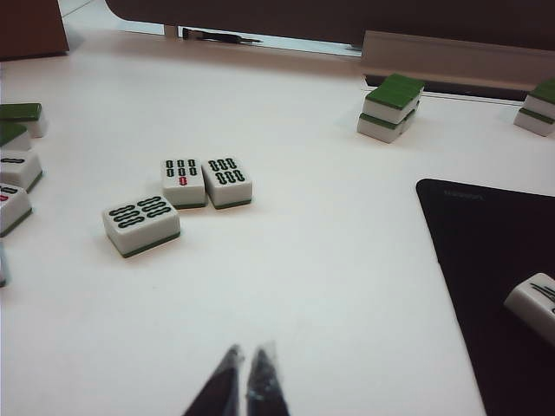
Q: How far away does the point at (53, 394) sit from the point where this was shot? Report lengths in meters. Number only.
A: 0.202
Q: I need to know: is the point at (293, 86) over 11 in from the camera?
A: yes
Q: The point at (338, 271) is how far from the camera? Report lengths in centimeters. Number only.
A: 28.9
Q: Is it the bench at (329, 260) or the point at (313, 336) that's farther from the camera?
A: bench at (329, 260)
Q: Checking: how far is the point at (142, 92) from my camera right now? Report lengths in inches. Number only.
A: 20.3
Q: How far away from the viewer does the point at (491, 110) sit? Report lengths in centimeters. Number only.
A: 57.3
